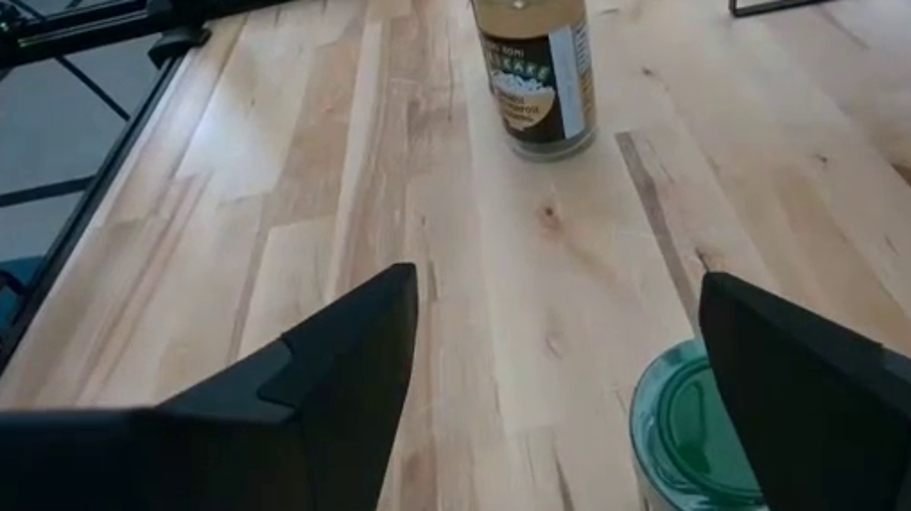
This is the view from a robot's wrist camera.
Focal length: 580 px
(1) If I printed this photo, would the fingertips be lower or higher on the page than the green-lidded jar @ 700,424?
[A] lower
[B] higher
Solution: B
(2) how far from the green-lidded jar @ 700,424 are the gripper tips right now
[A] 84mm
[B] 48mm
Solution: B
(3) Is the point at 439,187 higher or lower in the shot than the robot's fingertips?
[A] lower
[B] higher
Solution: B
